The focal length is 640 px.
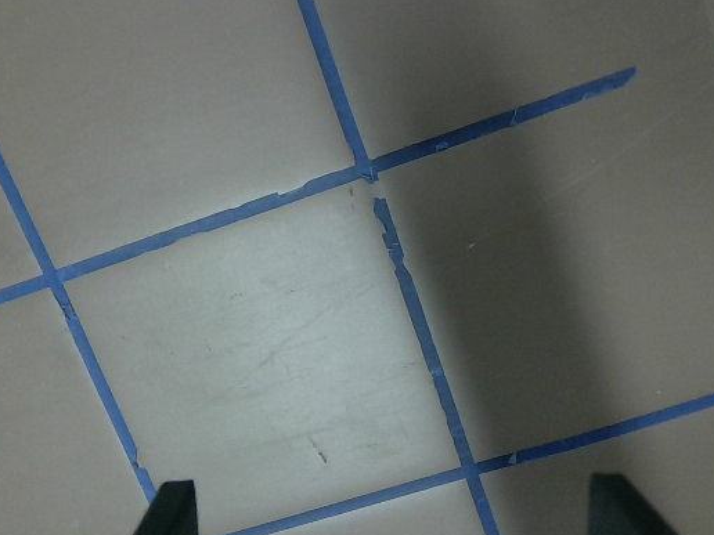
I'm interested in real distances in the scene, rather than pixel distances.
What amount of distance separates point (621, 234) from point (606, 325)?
2.58 inches

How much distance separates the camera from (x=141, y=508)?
0.50m

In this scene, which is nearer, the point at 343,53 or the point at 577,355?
the point at 343,53

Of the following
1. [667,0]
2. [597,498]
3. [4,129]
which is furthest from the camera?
[4,129]

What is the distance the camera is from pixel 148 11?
41.3 centimetres

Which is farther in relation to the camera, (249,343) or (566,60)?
(249,343)

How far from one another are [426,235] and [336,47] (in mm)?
139

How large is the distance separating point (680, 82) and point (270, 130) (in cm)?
26.8

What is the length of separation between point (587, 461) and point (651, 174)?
213mm

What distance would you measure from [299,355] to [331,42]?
219mm

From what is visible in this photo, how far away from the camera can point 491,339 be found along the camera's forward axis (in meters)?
0.46

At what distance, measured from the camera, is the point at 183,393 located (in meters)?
0.48

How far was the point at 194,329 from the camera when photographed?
46.5 centimetres

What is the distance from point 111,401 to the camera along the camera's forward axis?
1.574ft

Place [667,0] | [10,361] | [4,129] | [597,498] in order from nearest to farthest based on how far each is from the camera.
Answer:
[597,498]
[667,0]
[4,129]
[10,361]

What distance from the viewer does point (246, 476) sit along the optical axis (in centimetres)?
49.2

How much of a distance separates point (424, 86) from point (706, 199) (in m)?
0.20

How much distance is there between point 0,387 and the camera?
0.48m

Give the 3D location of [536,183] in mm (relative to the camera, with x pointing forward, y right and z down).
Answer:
(435, 120, -57)

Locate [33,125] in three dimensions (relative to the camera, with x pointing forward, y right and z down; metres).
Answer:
(0.432, -0.221, -0.098)

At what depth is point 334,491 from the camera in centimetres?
49.4

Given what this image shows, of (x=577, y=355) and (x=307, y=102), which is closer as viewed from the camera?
(x=307, y=102)

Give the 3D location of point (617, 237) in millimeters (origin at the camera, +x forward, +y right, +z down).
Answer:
(443, 178, -21)
